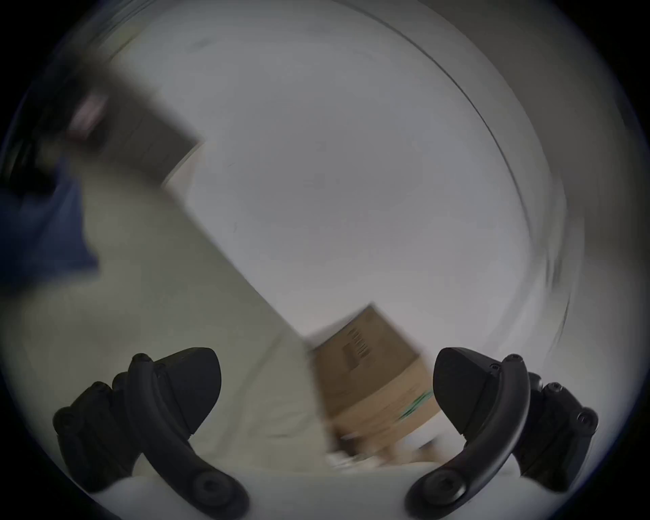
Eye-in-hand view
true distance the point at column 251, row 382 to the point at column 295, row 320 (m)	0.673
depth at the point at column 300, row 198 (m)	1.064
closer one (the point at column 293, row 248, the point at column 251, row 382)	point at column 251, row 382
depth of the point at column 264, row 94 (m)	0.908
